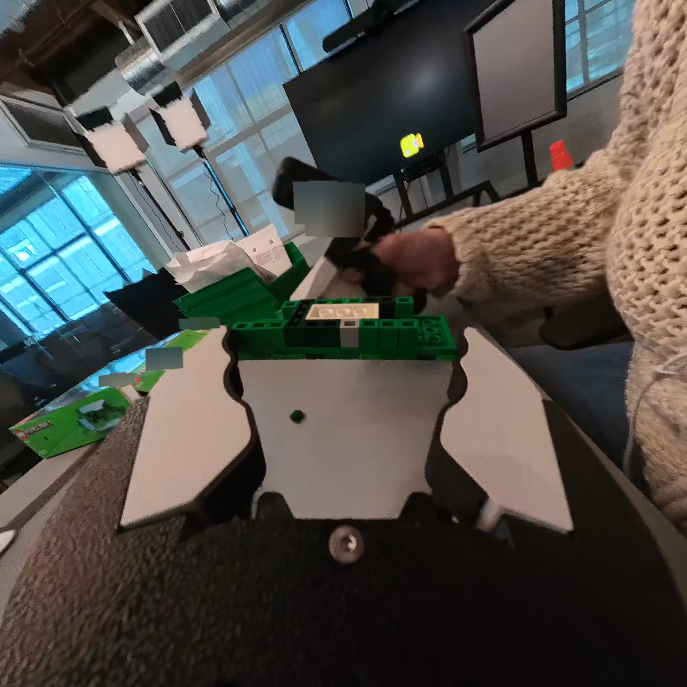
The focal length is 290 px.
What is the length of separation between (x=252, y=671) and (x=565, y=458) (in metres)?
0.073

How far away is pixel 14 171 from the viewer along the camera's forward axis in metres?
3.168

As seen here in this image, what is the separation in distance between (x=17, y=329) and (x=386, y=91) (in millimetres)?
5542

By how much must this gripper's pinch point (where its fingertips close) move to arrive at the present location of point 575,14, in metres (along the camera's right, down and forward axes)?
(2.505, -3.545, 2.973)

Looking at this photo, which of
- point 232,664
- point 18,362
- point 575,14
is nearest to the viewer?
point 232,664

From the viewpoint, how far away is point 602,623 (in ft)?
0.145

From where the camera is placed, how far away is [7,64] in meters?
2.529

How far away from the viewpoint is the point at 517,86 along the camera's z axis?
2.558ft

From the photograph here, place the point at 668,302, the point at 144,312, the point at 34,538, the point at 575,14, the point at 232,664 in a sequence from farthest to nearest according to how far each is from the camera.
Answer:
the point at 575,14, the point at 144,312, the point at 34,538, the point at 668,302, the point at 232,664

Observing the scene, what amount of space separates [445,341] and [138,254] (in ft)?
16.953

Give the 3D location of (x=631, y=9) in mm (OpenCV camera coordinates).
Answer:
(3019, -3503, 3023)

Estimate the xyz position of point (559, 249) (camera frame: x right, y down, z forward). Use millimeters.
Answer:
(190, -83, 254)

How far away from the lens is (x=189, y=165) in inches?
150.80

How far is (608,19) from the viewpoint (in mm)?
3080

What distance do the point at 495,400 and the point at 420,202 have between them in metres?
4.306

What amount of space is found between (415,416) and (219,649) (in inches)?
7.60

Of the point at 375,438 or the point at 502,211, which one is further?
the point at 502,211

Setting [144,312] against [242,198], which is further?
[242,198]

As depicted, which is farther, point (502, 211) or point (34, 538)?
point (34, 538)

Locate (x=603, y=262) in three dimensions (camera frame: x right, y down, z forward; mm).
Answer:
(227, -71, 252)

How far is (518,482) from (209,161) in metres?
4.838

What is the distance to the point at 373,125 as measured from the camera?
2443 millimetres

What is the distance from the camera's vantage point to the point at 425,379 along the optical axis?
0.249 m

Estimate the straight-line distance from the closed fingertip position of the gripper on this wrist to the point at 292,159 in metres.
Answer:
0.206

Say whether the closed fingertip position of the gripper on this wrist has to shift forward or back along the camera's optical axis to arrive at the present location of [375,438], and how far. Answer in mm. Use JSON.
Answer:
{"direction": "forward", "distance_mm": 72}

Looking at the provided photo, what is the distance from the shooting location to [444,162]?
2577mm

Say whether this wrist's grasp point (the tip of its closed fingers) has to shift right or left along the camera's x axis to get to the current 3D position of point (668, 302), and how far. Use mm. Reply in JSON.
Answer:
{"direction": "right", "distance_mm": 174}
